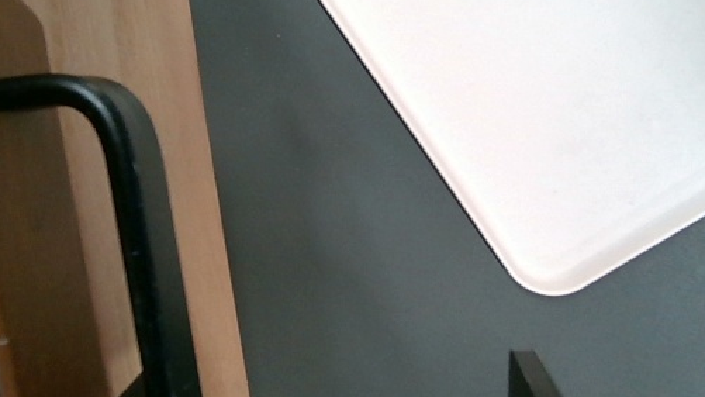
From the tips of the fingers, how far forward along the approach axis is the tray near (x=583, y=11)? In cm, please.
21.2 cm or so.
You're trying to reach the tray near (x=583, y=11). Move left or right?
From what I can see, right.
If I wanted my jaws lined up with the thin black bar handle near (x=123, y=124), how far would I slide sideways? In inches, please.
Best guess: 1.7 in to the left.
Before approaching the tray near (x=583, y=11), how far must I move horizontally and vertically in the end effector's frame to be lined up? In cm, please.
It's 14.1 cm to the right and 13.2 cm up in the gripper's frame.
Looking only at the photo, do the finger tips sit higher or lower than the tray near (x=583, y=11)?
The finger tips are lower in the photo.
